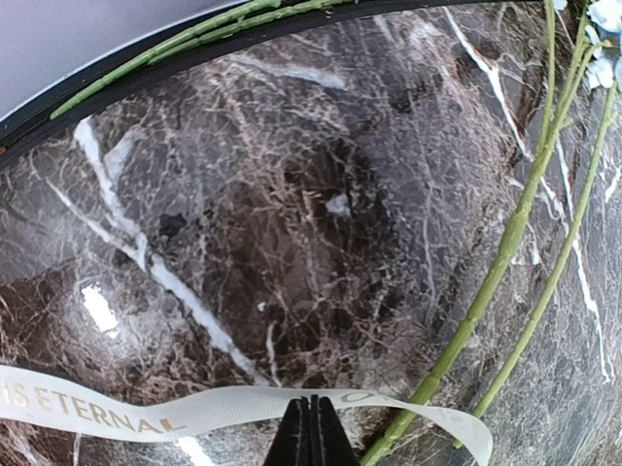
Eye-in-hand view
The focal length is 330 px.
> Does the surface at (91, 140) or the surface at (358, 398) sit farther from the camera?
the surface at (358, 398)
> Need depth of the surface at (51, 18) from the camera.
4.1 inches from the camera.
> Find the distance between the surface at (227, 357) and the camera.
Somewhere near 4.1 inches.
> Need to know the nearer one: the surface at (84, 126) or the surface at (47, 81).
Looks like the surface at (84, 126).
